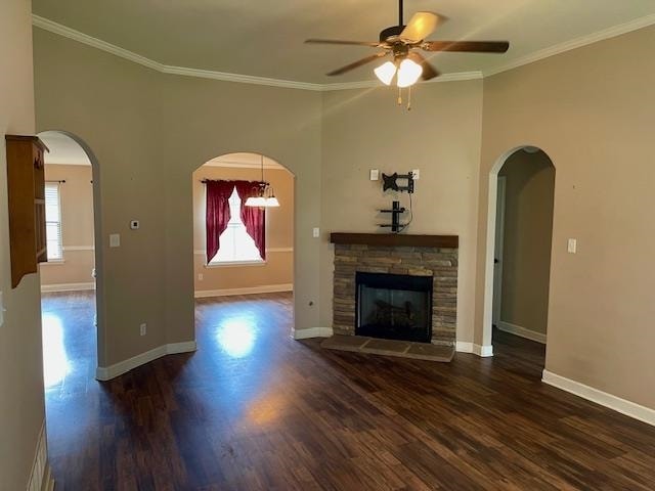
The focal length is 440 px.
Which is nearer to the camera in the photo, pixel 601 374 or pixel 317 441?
pixel 317 441

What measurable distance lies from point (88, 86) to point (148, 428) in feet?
9.54

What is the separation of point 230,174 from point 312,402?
5.72 meters

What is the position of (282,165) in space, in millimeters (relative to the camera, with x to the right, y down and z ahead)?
(-530, -956, 5277)

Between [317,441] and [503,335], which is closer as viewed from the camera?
[317,441]

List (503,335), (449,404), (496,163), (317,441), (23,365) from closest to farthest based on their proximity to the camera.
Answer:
(23,365) → (317,441) → (449,404) → (496,163) → (503,335)

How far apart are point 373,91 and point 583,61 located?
219 centimetres

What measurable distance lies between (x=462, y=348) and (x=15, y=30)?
187 inches

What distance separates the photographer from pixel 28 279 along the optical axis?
7.32ft

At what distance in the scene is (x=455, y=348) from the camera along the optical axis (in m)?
5.06

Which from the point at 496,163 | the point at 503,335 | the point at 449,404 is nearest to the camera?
the point at 449,404

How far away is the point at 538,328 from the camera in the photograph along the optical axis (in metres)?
5.48

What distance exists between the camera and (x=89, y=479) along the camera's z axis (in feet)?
8.61

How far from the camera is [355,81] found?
515 cm

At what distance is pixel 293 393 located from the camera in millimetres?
3881

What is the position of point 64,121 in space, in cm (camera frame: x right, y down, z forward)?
(-219, -104, 370)

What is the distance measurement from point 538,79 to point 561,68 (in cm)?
23

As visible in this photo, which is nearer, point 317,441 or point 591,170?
point 317,441

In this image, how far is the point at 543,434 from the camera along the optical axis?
3195 millimetres

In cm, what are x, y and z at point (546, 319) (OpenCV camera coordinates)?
(265, 90, 538)

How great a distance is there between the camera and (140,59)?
432 cm

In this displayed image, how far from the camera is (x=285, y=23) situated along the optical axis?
11.6 feet

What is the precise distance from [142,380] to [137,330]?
55 centimetres
